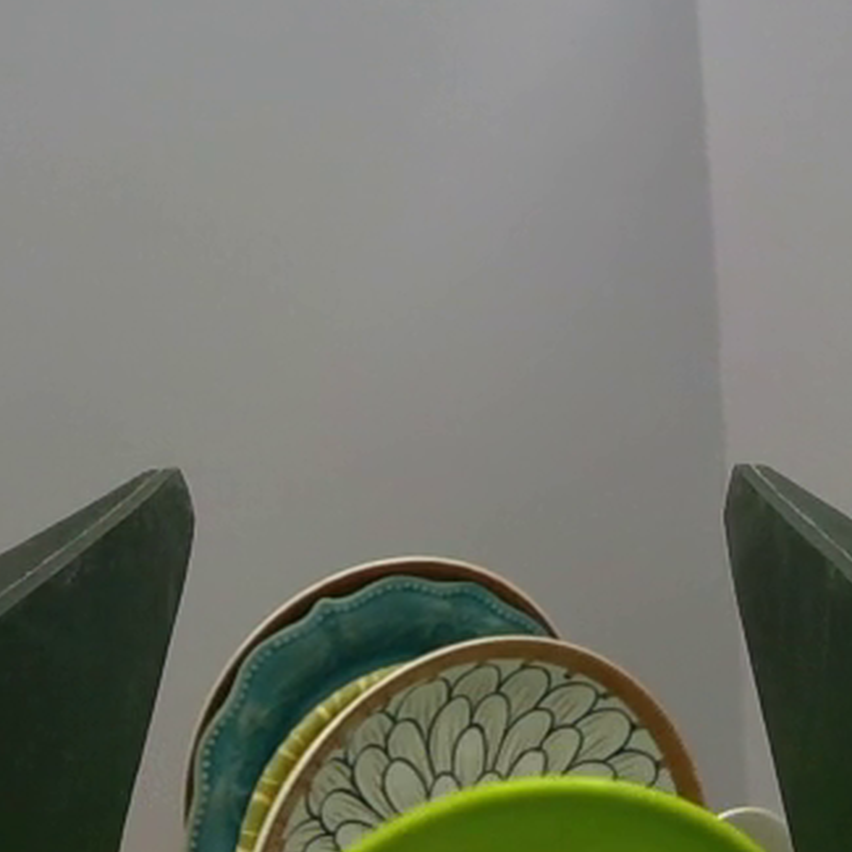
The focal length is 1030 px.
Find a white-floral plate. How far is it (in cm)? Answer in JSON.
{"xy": [507, 706], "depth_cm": 43.2}
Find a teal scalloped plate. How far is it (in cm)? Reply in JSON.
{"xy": [397, 619], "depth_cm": 48.7}
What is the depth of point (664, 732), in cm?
44.2
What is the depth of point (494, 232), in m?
0.752
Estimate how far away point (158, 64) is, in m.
0.685
